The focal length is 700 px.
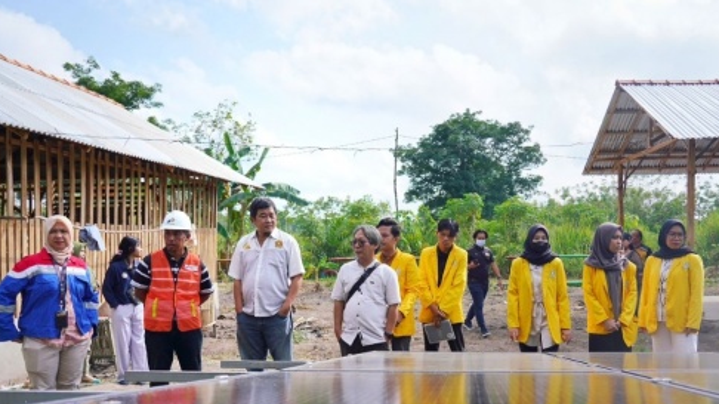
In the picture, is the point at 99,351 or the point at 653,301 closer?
the point at 653,301

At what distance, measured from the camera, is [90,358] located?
9.05 m

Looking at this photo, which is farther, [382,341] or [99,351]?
[99,351]

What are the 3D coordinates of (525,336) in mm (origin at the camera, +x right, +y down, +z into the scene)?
(1379, 1116, 5771)

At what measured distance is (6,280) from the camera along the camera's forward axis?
502cm

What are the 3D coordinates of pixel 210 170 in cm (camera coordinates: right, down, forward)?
(-295, -62, 1423)

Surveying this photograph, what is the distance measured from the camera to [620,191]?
14.6 meters

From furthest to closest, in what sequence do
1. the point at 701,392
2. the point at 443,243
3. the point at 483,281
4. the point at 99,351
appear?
the point at 483,281 → the point at 99,351 → the point at 443,243 → the point at 701,392

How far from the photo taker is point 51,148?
10.0m

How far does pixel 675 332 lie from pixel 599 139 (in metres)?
9.48

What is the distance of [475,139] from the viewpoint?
123 feet

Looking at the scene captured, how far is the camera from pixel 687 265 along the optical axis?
5.49m

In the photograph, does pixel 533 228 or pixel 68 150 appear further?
pixel 68 150

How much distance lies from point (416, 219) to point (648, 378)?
932 inches

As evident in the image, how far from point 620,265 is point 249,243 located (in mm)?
3040

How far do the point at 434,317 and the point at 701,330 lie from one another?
6.38 metres

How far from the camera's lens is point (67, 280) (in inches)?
202

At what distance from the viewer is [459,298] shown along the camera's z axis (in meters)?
6.43

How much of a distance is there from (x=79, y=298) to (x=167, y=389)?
3.55 metres

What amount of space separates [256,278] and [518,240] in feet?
62.2

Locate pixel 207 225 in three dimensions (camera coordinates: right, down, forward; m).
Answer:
(-3.43, 0.54, 16.23)

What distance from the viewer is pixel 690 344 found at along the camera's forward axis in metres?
5.49

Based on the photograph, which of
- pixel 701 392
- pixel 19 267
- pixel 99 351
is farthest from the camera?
pixel 99 351
